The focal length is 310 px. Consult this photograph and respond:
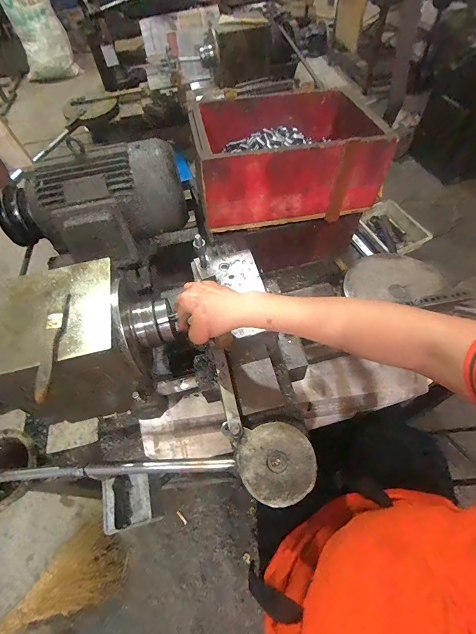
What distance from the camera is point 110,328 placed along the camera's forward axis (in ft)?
1.286

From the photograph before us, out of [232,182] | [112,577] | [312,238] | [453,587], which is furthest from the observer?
[112,577]

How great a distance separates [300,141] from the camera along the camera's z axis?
68.4cm

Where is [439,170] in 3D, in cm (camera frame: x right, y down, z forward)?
(145.5, -105.5, 224.1)

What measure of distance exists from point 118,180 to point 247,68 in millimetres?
760

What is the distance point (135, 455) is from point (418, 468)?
1.718 ft

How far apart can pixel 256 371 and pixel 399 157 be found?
2.518 meters

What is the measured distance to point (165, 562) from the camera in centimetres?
108.4

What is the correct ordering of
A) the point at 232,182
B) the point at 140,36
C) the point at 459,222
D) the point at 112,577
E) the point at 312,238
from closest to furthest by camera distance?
the point at 232,182 → the point at 312,238 → the point at 112,577 → the point at 459,222 → the point at 140,36

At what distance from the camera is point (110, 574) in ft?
3.447

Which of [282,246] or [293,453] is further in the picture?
[282,246]

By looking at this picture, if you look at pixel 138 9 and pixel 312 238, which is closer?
pixel 312 238

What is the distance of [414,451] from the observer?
22.12 inches

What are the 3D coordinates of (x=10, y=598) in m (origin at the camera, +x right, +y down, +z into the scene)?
(-0.787, 0.975, 1.076)

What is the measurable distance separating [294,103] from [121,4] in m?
2.257

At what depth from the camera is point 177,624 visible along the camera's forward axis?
1000 mm

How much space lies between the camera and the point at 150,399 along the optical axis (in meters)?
0.517

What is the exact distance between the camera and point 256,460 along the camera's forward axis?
0.412 m

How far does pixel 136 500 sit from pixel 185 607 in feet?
2.417

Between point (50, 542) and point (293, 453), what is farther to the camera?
point (50, 542)

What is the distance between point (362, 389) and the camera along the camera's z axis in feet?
2.018

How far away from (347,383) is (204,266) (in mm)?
358

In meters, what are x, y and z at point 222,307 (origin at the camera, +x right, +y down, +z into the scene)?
(-0.021, -0.013, 0.401)
